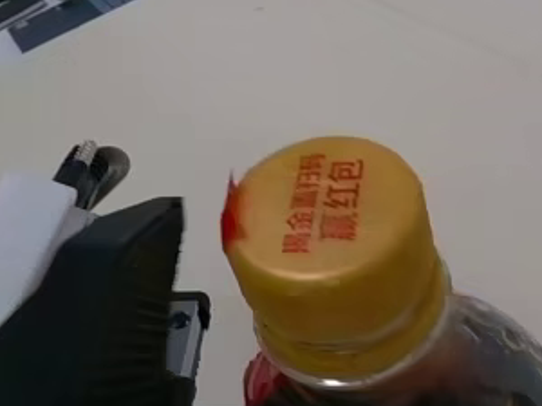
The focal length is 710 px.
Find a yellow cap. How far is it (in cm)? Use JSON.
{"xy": [329, 242], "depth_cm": 8.7}
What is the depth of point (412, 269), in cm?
8.9
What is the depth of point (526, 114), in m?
0.371
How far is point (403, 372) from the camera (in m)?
0.102
